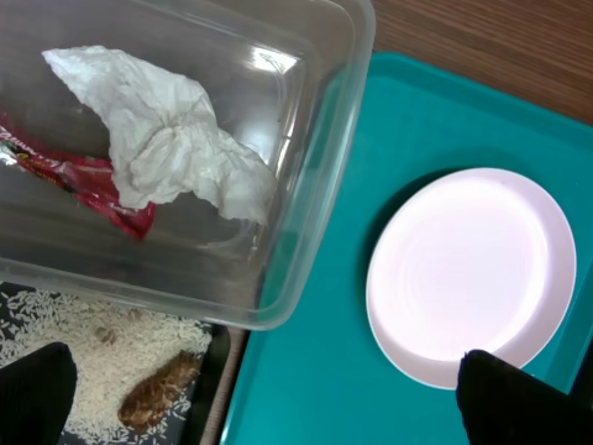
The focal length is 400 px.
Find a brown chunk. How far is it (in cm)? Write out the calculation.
Pixel: (152, 396)
Edge pixels: (146, 380), (173, 401)
Size in the image = √((173 - 146)² + (401 - 380)²) = 34 px
Real size ≈ 2.6 cm
Distance = focal length · real size / size in the image = 400 · 2.6 / 34 = 30.6 cm
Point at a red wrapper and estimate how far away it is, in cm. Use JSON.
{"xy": [82, 173], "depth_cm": 25.6}
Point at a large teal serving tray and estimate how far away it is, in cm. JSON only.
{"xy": [323, 393], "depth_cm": 34.6}
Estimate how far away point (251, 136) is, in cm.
30.4
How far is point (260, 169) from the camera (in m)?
0.290
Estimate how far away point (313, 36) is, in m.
0.295
